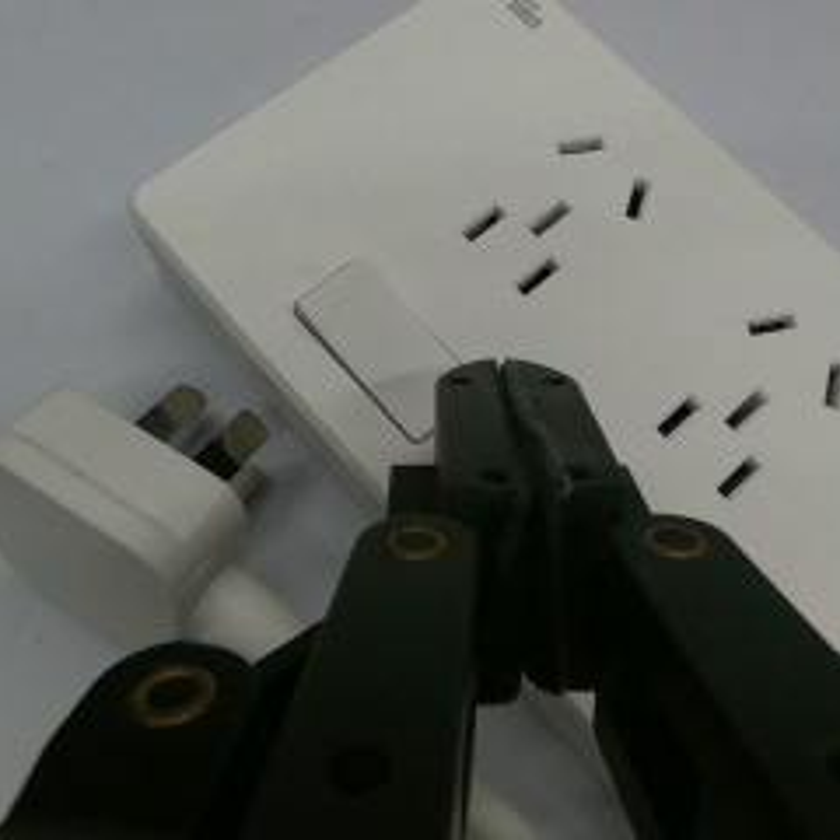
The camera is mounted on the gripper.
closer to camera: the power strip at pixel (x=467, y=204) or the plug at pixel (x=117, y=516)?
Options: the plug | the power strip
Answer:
the plug
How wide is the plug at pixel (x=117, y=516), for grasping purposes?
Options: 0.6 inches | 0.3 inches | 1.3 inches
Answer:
1.3 inches
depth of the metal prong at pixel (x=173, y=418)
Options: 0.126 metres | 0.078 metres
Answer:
0.126 metres
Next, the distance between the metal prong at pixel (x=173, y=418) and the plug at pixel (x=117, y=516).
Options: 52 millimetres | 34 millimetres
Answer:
34 millimetres
